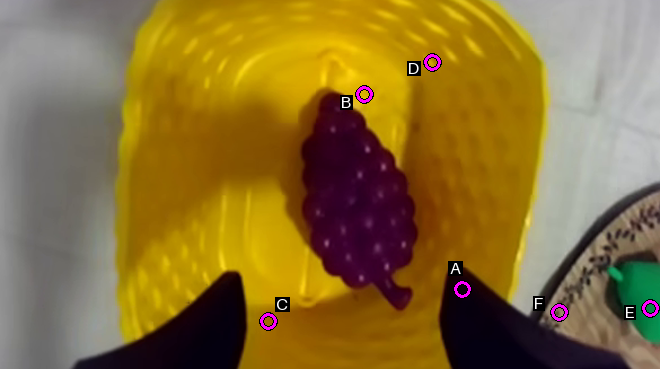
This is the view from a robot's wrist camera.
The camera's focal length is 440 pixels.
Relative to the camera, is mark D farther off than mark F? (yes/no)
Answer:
no
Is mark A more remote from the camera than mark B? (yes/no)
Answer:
no
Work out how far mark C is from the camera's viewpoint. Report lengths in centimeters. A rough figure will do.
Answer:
approx. 29 centimetres
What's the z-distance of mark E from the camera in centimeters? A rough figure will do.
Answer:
approx. 27 centimetres
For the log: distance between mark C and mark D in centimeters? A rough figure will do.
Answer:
approx. 20 centimetres
